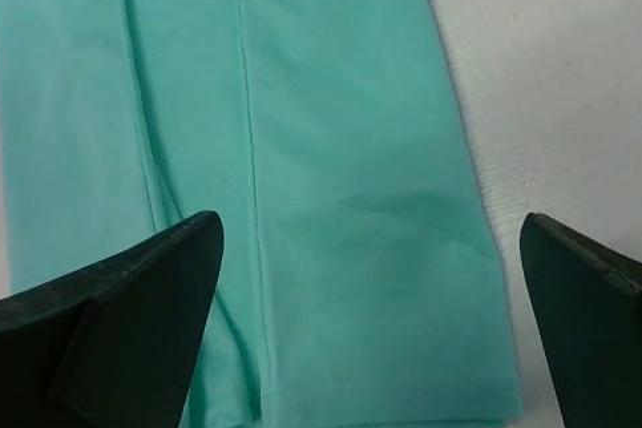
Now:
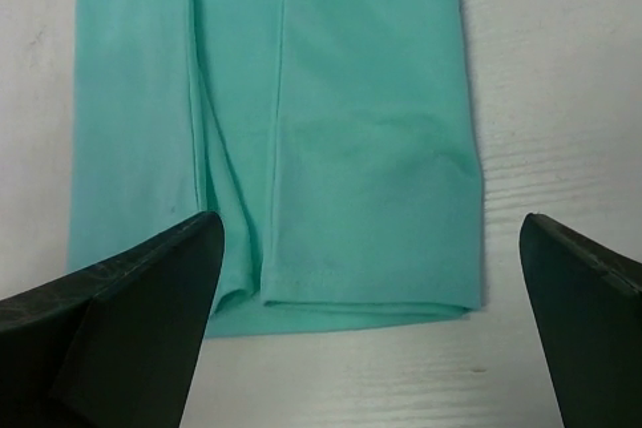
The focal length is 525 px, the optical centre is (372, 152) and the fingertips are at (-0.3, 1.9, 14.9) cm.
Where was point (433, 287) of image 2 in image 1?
[465, 395]
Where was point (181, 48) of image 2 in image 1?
[131, 139]
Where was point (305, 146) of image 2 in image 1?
[293, 243]
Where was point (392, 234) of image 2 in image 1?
[409, 337]
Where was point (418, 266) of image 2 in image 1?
[444, 373]
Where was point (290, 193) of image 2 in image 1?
[283, 301]
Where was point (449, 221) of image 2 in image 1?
[473, 315]
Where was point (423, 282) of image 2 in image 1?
[452, 389]
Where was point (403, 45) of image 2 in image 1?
[391, 118]
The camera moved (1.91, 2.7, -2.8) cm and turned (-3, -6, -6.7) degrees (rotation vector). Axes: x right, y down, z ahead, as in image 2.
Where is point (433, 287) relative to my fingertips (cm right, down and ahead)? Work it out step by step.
In image 1: (465, 395)
Lens distortion: small
Corrected for the turn = (465, 395) rotated by (3, 6, 6.7) degrees = (492, 379)
Shift in y = 379 - 287 = 92 px
Pixels from centre = 379 - 152 = 227 px
Depth = (focal length · move down - pixels from centre · move ahead) / shift = (525 · 2.7 - 227 · (-2.8)) / 92 = (1417.5 - (-635.6)) / 92 = 2053.1 / 92 = 22.3 cm
Right of the camera = (x - centre x) · depth / focal length = (433 - 372) · 22.3 / 525 = 2.6 cm
Down from the camera = (y - centre y) · depth / focal length = (287 - 152) · 22.3 / 525 = 5.7 cm
From the fingertips = (right, down, depth) - fingertips = (2.6, 5.7, 22.3) - (-0.3, 1.9, 14.9) = (2.9, 3.8, 7.4) cm
Between the fingers? no
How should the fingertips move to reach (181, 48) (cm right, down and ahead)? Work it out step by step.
In image 1: (131, 139)
Lens distortion: small
Corrected for the turn = (131, 139) rotated by (3, 6, 6.7) degrees = (198, 89)
Shift in y = 89 - 48 = 41 px
Pixels from centre = 89 - 152 = -63 px
Depth = (focal length · move down - pixels from centre · move ahead) / shift = (525 · 2.7 - (-63) · (-2.8)) / 41 = (1417.5 - 176.4) / 41 = 1241.1 / 41 = 30.3 cm
Right of the camera = (x - centre x) · depth / focal length = (181 - 372) · 30.3 / 525 = -11.0 cm
Down from the camera = (y - centre y) · depth / focal length = (48 - 152) · 30.3 / 525 = -6.0 cm
From the fingertips = (right, down, depth) - fingertips = (-11.0, -6.0, 30.3) - (-0.3, 1.9, 14.9) = (-10.7, -7.9, 15.4) cm
Between the fingers? no
